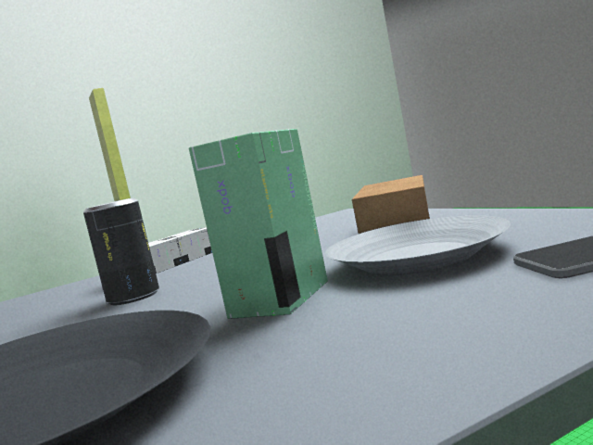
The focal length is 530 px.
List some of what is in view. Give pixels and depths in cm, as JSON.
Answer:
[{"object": "box", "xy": [390, 204], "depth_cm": 67.2}, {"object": "plate", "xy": [418, 244], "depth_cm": 61.8}, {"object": "can", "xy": [121, 251], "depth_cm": 63.2}]

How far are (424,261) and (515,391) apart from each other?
231mm

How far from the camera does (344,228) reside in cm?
87.6

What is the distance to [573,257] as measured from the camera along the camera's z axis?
1.412 feet

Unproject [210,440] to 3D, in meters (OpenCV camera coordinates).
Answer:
(-0.044, 0.112, 0.273)

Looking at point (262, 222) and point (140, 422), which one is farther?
point (262, 222)

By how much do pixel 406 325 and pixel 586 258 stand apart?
0.538 ft

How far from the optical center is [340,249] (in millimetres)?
599

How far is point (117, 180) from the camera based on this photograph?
8.180 feet

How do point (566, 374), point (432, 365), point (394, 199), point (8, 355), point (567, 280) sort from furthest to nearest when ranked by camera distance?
point (394, 199), point (8, 355), point (567, 280), point (432, 365), point (566, 374)

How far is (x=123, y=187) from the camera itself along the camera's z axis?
8.225 ft

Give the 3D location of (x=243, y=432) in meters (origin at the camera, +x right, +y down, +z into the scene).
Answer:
(-0.028, 0.108, 0.275)

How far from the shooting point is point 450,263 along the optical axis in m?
0.506

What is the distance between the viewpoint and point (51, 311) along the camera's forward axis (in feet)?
2.254

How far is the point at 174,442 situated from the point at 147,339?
16.7 centimetres

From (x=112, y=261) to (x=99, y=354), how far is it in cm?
20.9

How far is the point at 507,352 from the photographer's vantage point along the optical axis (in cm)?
30.3
